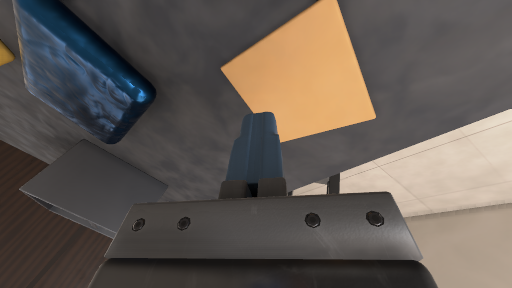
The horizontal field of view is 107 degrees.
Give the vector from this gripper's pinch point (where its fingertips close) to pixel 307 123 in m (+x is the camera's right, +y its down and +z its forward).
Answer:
(0.045, -0.013, 0.052)

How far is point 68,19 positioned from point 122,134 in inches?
5.75

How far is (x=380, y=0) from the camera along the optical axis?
110 millimetres

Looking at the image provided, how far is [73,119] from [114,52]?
0.16m

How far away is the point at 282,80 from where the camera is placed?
0.522ft

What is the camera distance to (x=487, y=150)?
88.6cm

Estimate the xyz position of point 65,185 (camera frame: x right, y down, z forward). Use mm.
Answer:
(-339, 74, 339)

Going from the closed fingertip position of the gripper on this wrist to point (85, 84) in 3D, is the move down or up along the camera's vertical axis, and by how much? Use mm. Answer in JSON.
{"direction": "up", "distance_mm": 57}

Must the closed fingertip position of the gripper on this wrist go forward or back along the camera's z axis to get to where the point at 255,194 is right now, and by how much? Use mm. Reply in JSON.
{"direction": "back", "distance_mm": 44}

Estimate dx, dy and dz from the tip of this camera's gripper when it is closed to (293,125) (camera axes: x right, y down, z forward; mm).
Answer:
(33, -12, 59)

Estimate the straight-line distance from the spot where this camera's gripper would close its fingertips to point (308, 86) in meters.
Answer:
0.06

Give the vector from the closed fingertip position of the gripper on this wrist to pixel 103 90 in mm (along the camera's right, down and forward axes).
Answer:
(-165, -50, 70)

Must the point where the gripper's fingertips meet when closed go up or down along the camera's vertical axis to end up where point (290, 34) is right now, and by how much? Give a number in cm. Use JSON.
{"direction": "up", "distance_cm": 7.0}

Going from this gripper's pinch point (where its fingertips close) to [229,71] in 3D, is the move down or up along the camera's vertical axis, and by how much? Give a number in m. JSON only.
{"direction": "up", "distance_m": 0.058}

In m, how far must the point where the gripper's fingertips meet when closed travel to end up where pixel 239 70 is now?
0.07

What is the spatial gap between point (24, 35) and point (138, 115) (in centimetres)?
11.2

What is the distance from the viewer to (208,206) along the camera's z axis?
6.9 cm

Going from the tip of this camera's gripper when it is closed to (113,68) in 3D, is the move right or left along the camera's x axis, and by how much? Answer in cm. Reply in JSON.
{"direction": "left", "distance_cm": 14.1}

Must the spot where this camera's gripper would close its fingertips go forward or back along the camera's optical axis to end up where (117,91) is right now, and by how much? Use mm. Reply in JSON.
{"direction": "forward", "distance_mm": 64}

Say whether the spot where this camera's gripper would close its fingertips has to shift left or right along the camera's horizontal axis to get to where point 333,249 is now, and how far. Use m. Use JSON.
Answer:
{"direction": "right", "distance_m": 0.017}
